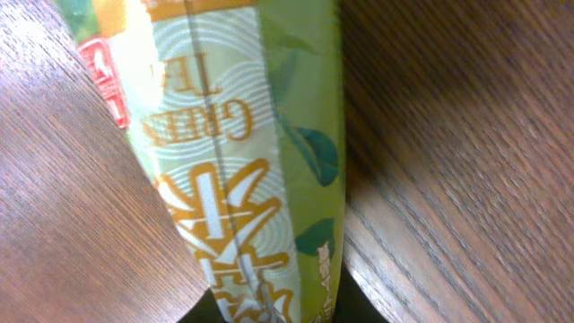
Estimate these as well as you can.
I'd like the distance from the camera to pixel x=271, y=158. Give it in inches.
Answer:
approx. 2.1 in
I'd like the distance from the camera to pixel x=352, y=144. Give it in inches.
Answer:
approx. 3.9 in
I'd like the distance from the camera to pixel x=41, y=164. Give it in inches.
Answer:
approx. 5.0 in
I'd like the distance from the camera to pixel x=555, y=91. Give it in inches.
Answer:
approx. 3.3 in
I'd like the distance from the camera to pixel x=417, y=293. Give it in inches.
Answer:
approx. 4.4 in
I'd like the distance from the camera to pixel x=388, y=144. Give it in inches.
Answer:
approx. 3.8 in
